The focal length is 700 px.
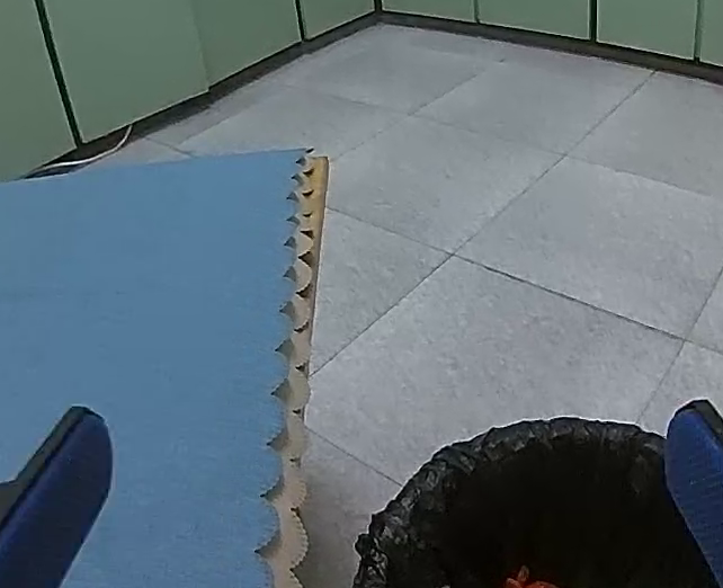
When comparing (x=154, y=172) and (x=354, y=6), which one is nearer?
(x=154, y=172)

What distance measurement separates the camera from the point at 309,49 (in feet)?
8.049

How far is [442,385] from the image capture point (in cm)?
108.4

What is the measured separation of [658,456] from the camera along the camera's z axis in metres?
0.572

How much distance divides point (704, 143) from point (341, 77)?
1173 millimetres

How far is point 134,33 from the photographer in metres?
1.839

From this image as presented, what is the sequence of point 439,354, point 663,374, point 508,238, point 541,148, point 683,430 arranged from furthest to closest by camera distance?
1. point 541,148
2. point 508,238
3. point 439,354
4. point 663,374
5. point 683,430

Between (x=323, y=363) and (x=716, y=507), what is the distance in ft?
3.528

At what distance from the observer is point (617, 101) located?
71.49 inches

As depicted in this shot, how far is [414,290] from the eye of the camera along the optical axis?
128.3 centimetres

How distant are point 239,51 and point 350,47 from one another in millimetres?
475

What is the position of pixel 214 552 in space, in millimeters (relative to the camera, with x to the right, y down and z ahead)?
(-74, 132, 328)

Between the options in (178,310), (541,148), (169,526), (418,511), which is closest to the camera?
(169,526)

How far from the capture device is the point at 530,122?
1.775 m

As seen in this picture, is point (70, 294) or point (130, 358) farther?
point (70, 294)

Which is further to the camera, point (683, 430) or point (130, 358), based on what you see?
point (130, 358)

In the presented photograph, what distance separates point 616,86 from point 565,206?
0.712 metres

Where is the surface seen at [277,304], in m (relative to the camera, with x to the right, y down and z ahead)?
(-0.057, 0.008, 0.473)

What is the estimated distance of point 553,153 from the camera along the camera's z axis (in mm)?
1625

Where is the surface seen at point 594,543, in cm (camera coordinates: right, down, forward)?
(22.8, 25.6, 63.7)

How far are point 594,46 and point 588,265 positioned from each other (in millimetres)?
1154

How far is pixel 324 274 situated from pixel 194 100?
113.0cm

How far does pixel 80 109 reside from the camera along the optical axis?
1810mm
